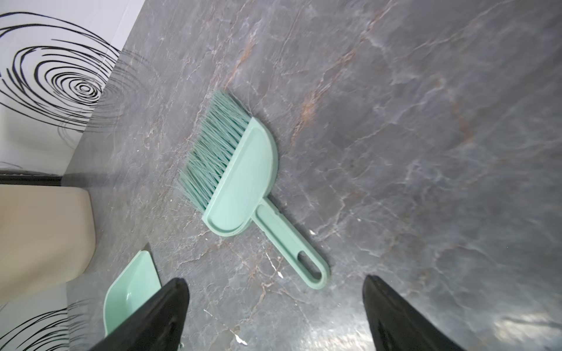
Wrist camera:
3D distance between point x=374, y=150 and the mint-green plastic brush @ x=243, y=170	11.7 cm.
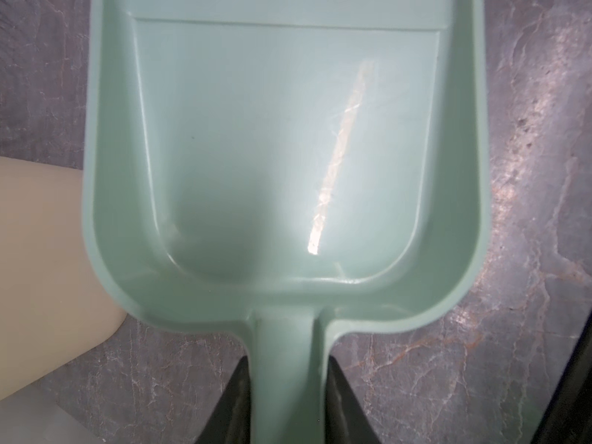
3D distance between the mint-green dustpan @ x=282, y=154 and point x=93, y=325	24.9 cm.
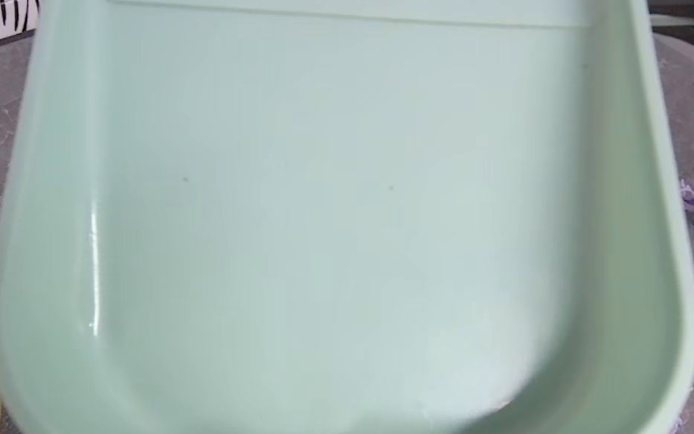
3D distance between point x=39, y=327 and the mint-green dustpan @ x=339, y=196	7.2 cm.
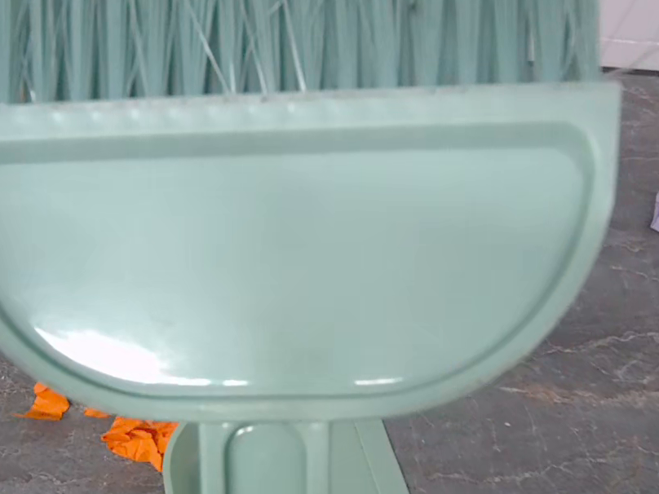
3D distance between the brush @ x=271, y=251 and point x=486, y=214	3.6 cm.
